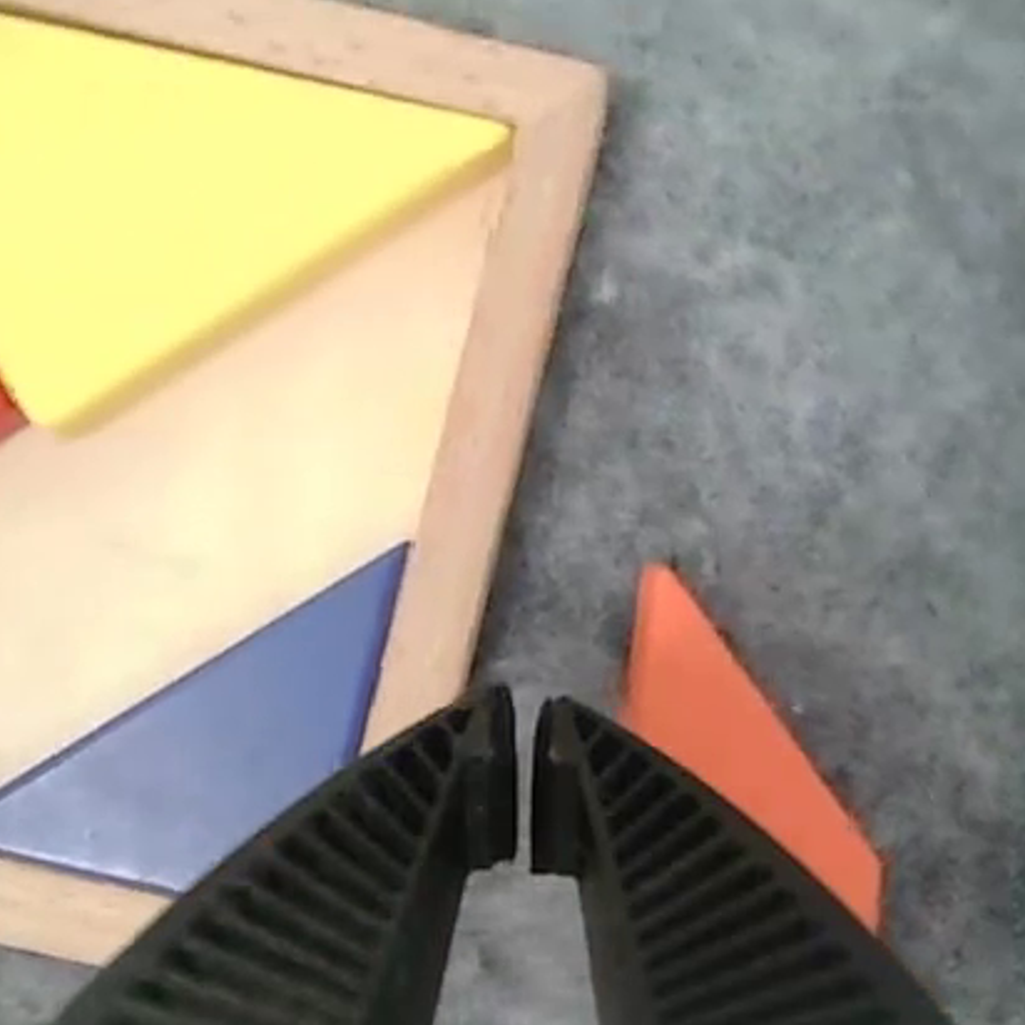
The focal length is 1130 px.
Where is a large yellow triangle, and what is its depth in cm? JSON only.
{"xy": [110, 197], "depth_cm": 14.1}
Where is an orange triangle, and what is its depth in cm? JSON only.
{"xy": [697, 707], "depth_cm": 14.0}
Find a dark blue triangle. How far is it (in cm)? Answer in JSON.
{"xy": [143, 807], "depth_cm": 14.0}
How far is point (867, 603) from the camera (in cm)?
15.2
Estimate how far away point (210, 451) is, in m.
0.149
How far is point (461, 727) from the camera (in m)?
0.123
